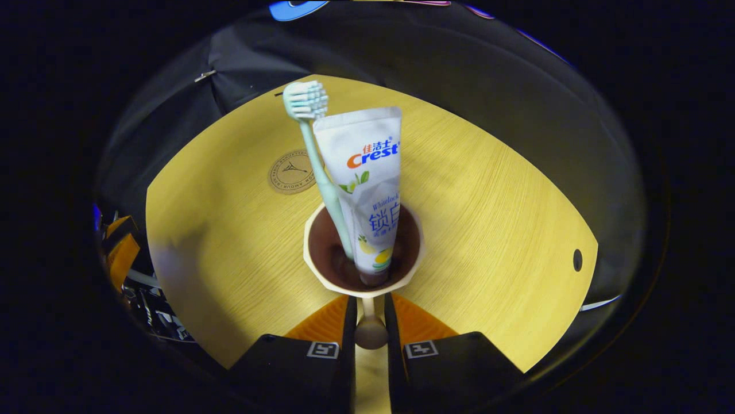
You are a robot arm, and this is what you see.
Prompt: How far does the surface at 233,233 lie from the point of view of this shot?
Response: about 21.2 centimeters

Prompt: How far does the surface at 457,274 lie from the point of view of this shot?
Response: about 17.9 centimeters

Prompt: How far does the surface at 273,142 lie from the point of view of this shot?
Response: about 29.8 centimeters

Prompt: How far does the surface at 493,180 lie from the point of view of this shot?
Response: about 24.2 centimeters

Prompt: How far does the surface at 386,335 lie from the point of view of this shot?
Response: about 8.6 centimeters

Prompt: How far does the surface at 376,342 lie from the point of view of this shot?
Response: about 8.5 centimeters

